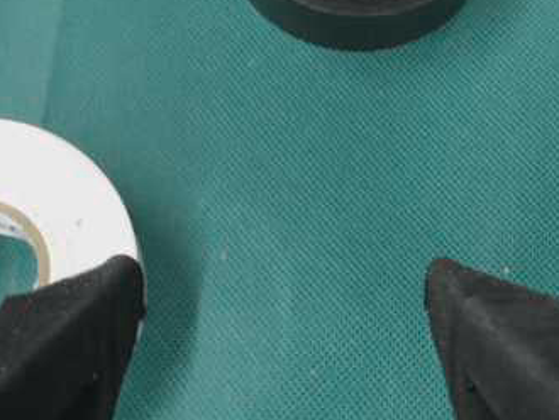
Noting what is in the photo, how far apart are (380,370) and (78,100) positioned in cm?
10.2

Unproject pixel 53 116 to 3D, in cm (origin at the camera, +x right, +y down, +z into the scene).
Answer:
(-5.7, -2.4, 28.0)

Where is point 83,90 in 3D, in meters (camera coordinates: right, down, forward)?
(-0.050, -0.030, 0.282)

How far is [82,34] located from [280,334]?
0.095 meters

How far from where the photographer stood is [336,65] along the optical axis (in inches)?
11.20

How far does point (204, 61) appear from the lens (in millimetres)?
285

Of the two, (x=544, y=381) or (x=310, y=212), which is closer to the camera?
(x=544, y=381)

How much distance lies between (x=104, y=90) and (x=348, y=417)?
0.103 meters

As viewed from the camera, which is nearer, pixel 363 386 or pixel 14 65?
pixel 363 386

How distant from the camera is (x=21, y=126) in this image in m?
0.257

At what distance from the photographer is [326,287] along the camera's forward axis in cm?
26.5

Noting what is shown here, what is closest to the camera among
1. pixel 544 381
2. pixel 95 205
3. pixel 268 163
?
pixel 544 381

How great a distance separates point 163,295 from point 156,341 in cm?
1.1

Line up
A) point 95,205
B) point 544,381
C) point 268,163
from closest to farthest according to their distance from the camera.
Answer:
point 544,381 → point 95,205 → point 268,163

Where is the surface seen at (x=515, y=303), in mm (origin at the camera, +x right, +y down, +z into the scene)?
(27, 11, 126)

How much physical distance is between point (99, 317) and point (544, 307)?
5.4 centimetres

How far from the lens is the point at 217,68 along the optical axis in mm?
284

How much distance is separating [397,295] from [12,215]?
0.302 ft

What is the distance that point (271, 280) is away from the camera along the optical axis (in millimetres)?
265

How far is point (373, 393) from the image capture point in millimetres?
256

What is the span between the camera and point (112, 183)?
0.274 m

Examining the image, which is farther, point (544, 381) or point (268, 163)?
point (268, 163)

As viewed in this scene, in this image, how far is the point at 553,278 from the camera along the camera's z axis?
0.870 feet
